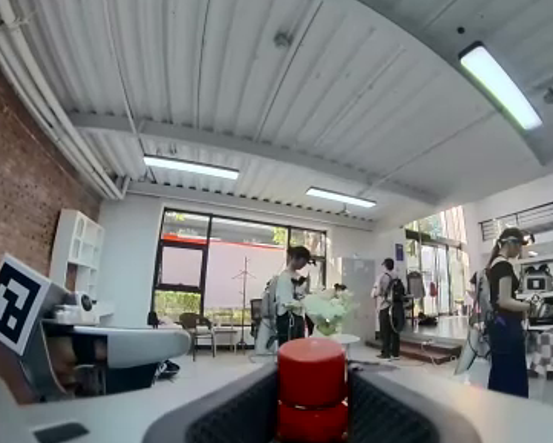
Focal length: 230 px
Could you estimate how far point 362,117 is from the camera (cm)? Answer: ~229.7 cm
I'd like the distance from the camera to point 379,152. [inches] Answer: ~111.7 in
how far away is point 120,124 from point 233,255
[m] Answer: ~2.846 m
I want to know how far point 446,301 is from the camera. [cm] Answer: ~423.5 cm
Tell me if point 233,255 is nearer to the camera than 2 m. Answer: no
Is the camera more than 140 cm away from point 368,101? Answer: yes
